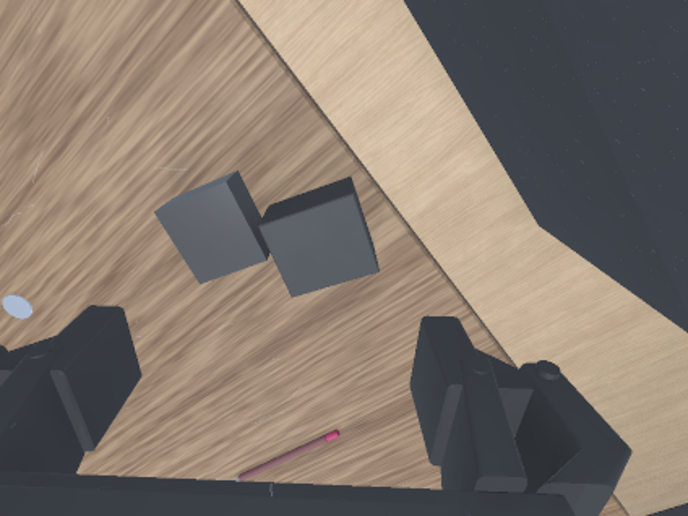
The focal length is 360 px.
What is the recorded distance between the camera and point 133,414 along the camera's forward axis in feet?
1.126

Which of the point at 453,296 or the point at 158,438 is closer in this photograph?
the point at 453,296

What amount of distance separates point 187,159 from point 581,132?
1.516 ft

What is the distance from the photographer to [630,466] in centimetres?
141.7

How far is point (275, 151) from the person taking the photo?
0.768 feet

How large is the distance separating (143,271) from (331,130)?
7.17 inches

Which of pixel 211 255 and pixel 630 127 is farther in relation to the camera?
pixel 630 127

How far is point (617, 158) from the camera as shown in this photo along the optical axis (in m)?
0.428

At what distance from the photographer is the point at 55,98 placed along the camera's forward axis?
0.215 metres

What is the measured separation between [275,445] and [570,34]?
0.499 meters

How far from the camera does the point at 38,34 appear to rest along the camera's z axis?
0.655 ft

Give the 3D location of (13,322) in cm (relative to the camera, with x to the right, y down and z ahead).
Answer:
(-29.1, 5.6, 29.0)

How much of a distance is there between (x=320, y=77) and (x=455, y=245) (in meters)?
0.547

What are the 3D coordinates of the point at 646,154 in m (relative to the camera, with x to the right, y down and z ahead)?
(0.297, -0.102, 0.378)

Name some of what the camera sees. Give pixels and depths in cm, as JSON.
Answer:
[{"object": "pen", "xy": [289, 455], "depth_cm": 36.3}, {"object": "coin", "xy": [17, 305], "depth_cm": 28.1}, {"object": "block", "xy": [216, 227], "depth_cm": 22.4}, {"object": "box", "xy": [320, 237], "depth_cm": 21.7}]

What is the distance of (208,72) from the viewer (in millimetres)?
212

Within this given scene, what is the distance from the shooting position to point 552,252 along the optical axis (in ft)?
3.304

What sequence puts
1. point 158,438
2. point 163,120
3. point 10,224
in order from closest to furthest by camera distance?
point 163,120
point 10,224
point 158,438
